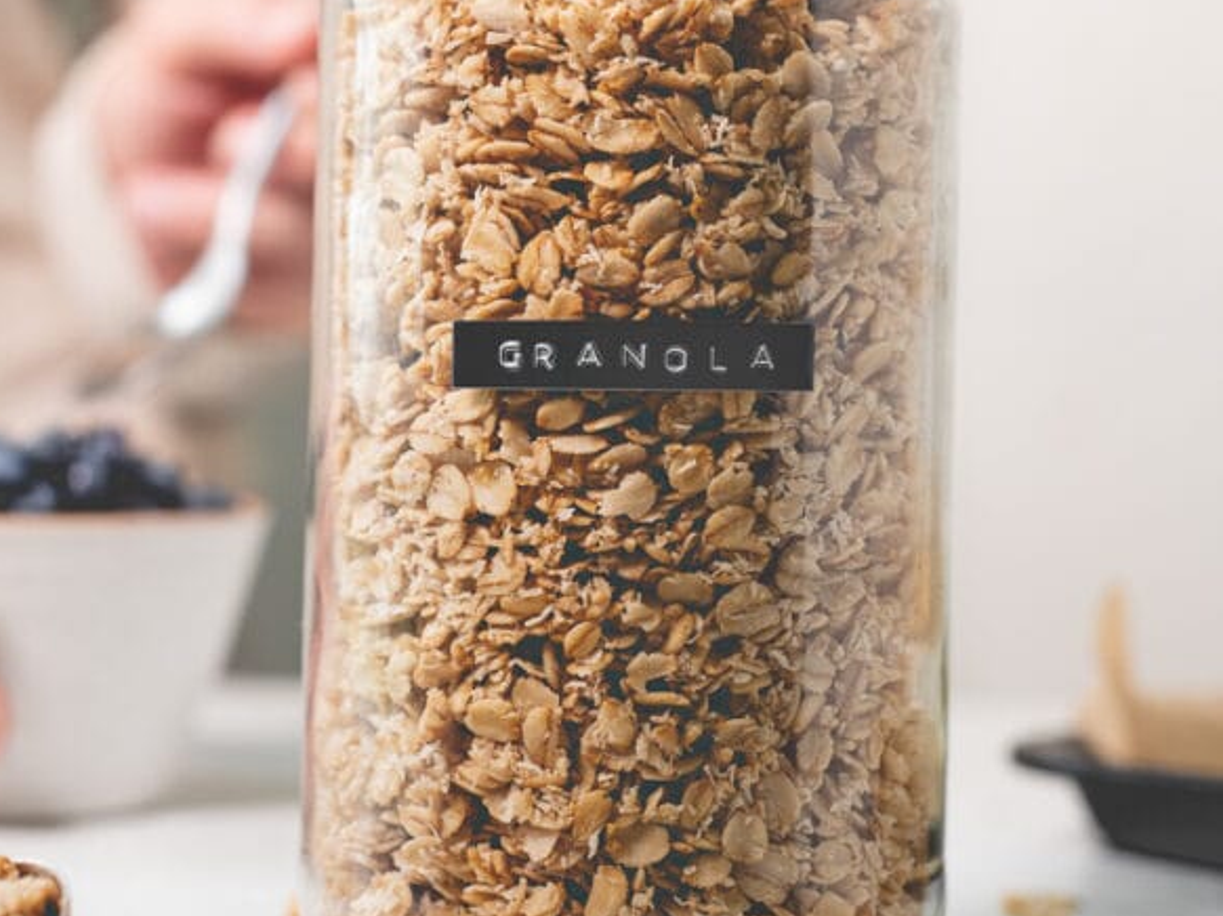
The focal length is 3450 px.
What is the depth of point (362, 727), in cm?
54.3
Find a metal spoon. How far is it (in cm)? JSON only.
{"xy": [211, 267], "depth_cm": 76.9}
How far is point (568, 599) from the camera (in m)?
0.523
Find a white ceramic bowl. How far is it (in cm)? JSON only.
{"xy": [85, 648], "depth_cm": 67.7}
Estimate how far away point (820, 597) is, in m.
0.531
